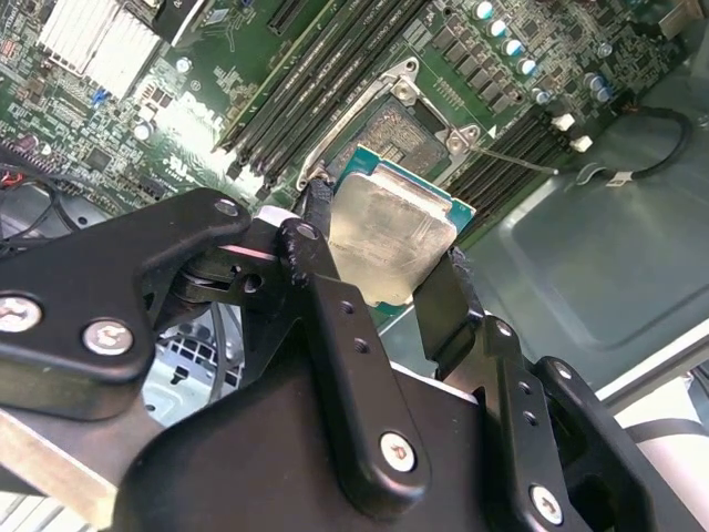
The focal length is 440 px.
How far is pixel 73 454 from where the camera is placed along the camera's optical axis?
54mm

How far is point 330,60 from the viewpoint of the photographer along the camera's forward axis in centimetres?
23.9

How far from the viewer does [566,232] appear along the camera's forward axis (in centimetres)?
25.8

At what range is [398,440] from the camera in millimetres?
64

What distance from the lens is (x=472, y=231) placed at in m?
0.301

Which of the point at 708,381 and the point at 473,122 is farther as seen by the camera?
the point at 708,381

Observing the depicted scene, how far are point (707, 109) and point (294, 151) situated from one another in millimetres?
219

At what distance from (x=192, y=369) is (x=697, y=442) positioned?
1.161ft

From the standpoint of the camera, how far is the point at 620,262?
0.715 ft

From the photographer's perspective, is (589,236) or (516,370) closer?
(516,370)

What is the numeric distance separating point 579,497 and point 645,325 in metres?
0.122

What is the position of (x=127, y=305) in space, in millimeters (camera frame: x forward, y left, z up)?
(67, 34, -6)

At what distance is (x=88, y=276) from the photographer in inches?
2.68

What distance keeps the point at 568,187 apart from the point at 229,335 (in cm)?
26.9

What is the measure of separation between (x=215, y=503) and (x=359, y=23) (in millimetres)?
238

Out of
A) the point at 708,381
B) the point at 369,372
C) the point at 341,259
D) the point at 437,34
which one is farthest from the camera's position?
the point at 708,381

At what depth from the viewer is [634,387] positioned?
178 mm

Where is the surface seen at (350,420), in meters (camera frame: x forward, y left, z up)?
(0.063, 0.000, -0.023)

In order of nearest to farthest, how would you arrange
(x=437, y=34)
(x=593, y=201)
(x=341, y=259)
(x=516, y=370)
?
(x=516, y=370), (x=341, y=259), (x=437, y=34), (x=593, y=201)

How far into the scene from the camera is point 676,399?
13.31 inches

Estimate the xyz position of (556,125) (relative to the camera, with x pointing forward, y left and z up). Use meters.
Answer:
(0.255, -0.119, 0.081)

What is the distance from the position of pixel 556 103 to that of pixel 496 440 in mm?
228

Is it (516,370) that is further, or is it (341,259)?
(341,259)
